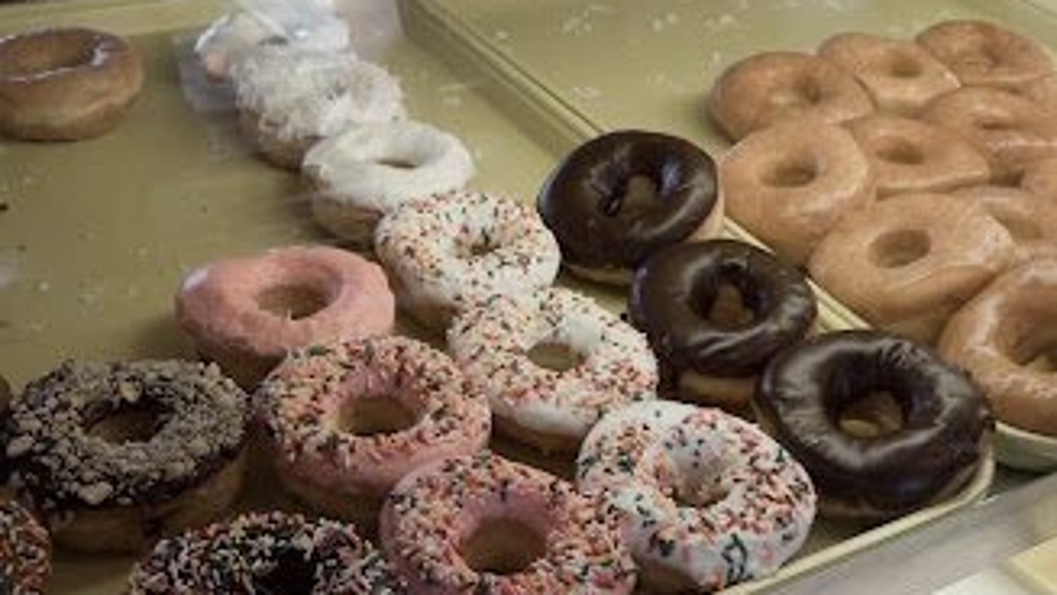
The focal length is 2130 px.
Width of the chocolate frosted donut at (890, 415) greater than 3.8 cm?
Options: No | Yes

Yes

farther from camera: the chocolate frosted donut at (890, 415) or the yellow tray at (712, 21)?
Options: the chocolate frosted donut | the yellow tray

the yellow tray

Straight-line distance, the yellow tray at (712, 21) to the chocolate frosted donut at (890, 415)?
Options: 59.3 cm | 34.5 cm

34.5 cm

